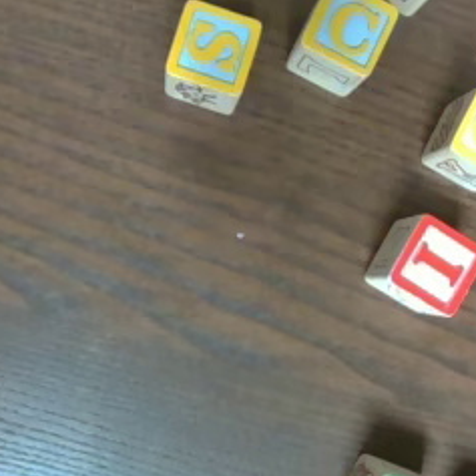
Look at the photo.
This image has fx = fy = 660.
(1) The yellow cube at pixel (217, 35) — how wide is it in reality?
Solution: 30 millimetres, roughly.
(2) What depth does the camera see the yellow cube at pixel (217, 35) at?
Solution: Around 242 millimetres.
